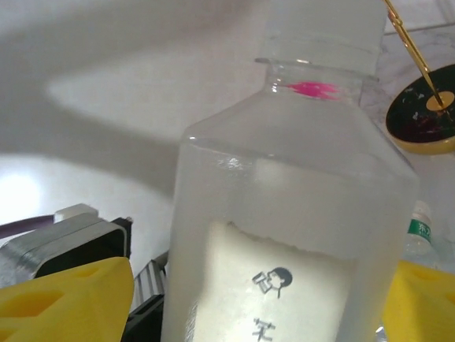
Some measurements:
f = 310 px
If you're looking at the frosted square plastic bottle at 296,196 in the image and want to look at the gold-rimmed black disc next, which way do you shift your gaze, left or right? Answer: right
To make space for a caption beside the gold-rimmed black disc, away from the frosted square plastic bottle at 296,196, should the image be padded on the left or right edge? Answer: right
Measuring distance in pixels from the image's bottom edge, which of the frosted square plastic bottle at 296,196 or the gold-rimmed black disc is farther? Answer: the gold-rimmed black disc
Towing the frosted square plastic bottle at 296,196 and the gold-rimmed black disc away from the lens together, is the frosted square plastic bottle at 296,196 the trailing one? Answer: yes
